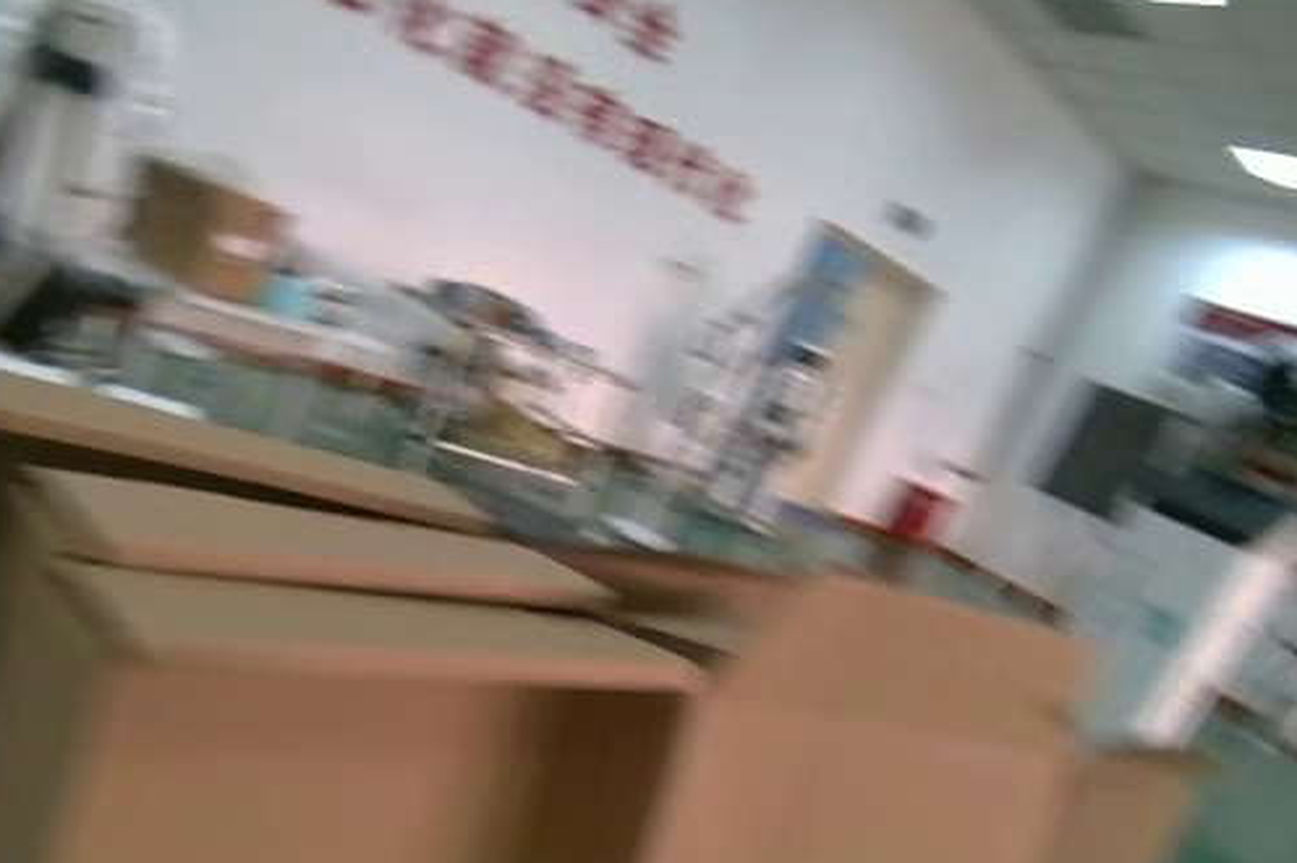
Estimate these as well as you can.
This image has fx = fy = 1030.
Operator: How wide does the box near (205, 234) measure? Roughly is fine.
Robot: 27 centimeters
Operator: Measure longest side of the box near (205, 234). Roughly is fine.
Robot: 40 centimeters
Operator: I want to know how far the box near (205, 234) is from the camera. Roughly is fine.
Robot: 270 centimeters
